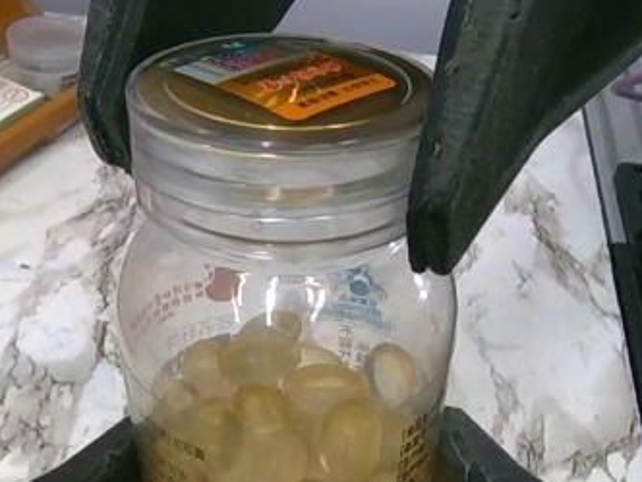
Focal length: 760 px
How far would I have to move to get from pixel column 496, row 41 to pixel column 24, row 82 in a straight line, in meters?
0.559m

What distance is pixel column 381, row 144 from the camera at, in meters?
0.083m

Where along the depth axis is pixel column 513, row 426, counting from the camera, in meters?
0.395m

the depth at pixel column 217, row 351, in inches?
3.7in

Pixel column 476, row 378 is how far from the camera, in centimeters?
42.0cm

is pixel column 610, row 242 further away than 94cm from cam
no

